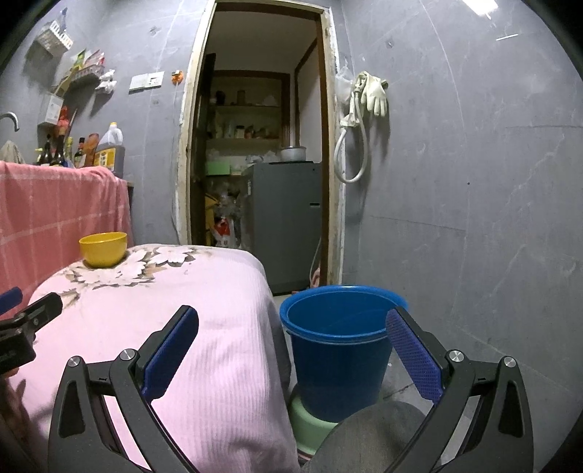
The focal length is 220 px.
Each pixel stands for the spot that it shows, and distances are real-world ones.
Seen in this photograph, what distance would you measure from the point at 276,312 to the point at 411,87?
87.7 cm

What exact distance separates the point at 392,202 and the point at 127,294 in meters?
0.89

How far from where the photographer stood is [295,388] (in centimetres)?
48.3

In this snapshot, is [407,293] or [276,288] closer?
[407,293]

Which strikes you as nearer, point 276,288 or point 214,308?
point 214,308

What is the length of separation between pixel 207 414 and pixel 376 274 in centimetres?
94.1

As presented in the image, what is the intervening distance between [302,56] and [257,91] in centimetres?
61.3

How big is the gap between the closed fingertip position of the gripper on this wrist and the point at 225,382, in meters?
0.11

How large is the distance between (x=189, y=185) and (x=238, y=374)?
0.86 metres

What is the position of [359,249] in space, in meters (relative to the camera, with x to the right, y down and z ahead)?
(0.350, 0.034, 1.085)

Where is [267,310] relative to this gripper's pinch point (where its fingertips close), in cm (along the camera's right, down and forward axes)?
(-3.3, 6.3, 18.9)

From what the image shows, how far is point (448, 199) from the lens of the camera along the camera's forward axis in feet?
1.82

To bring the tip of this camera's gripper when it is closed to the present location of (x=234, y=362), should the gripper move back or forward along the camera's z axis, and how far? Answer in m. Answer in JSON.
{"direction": "forward", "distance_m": 0.065}

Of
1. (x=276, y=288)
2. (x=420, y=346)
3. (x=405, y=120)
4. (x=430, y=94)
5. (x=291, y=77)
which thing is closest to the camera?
(x=420, y=346)

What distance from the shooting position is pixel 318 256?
1427mm

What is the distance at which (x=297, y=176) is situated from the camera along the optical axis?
4.391ft

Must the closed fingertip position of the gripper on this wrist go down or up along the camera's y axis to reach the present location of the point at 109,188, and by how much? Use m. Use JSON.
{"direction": "up", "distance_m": 0.209}

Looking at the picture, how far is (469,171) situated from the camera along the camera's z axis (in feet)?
1.51

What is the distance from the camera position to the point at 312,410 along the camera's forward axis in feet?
1.33

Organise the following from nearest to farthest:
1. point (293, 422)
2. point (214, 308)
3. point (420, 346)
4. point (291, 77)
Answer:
point (420, 346), point (214, 308), point (293, 422), point (291, 77)

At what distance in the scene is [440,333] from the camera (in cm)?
57.7

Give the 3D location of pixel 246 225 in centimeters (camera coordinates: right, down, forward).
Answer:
(-28.7, -12.0, 150.9)

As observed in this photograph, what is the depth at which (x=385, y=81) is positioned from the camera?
709mm

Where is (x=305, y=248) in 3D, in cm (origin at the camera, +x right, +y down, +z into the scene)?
(10.7, 3.6, 142.5)

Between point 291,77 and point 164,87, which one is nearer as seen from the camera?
point 164,87

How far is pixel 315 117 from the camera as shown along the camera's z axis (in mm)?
1562

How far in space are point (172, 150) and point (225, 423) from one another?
955 mm
